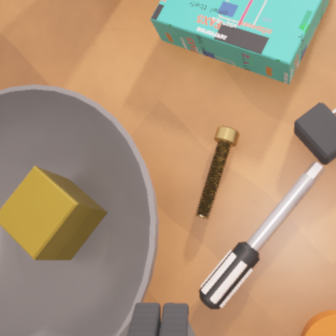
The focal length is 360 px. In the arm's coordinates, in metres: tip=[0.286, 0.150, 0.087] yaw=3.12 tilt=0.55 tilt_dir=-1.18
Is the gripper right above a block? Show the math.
Block: pixel (49, 216)
Where the gripper would land: (214, 292)
Error right in the image: about -0.093 m
Error up in the image: about 0.041 m
Image right, in the arm's axes = (cos(yaw), sin(yaw)) = (cos(3.12), sin(3.12)) = (-1.000, 0.022)
Image up, in the arm's axes = (-sin(yaw), cos(yaw)) = (-0.022, -1.000)
Move = error right * image right + error up * image up = -0.093 * (-1.000, 0.022) + 0.041 * (-0.022, -1.000) = (0.092, -0.043) m
Goal = tip + move = (0.286, 0.150) + (0.092, -0.043) = (0.378, 0.107) m
Length of the move = sqrt(0.092^2 + (-0.043)^2) = 0.102 m
Lined up (within 0.02 m)? 0.102 >= 0.02, so no
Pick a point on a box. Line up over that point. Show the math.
Box: pixel (244, 17)
Where the gripper would land: (214, 292)
Error right in the image: about 0.021 m
Error up in the image: about 0.171 m
Image right, in the arm's axes = (cos(yaw), sin(yaw)) = (cos(3.12), sin(3.12)) = (-1.000, 0.022)
Image up, in the arm's axes = (-sin(yaw), cos(yaw)) = (-0.022, -1.000)
Move = error right * image right + error up * image up = 0.021 * (-1.000, 0.022) + 0.171 * (-0.022, -1.000) = (-0.025, -0.171) m
Goal = tip + move = (0.286, 0.150) + (-0.025, -0.171) = (0.261, -0.021) m
Length of the move = sqrt((-0.025)^2 + (-0.171)^2) = 0.173 m
Lined up already (within 0.02 m)? 0.173 >= 0.02, so no
